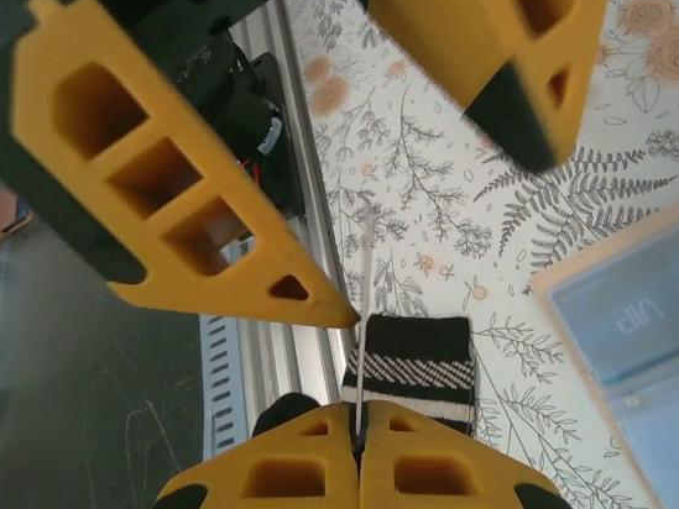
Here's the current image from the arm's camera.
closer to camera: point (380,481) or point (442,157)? Point (380,481), by the look of it.
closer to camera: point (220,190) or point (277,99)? Point (220,190), by the look of it.
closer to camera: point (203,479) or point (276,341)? Point (203,479), by the look of it.
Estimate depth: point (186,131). It's 0.069 m away.
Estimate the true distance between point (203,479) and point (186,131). Looks like 0.047 m.
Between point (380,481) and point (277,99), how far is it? I get 0.440 m.
